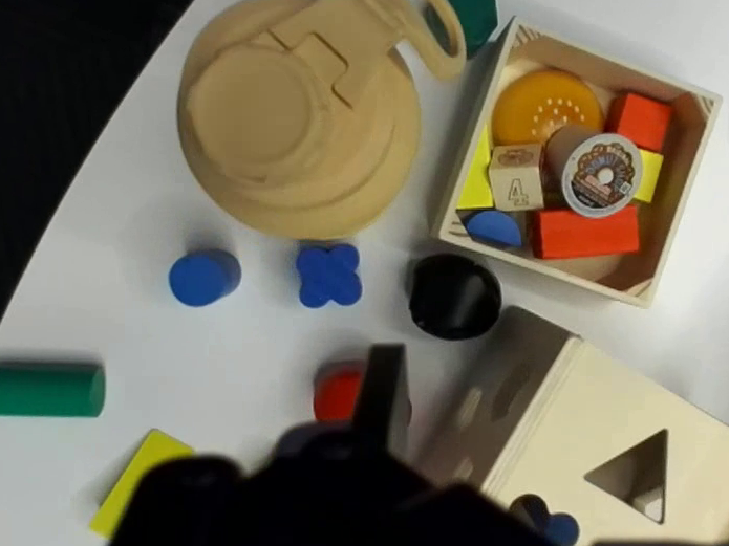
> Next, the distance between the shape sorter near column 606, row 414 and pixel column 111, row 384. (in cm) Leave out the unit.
30.5
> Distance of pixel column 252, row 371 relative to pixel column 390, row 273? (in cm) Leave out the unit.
10.8
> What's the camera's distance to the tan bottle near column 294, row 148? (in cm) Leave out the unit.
23.4
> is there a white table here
Yes
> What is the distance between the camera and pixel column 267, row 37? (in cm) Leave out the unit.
24.2
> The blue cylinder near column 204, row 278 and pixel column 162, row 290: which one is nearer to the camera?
blue cylinder near column 204, row 278
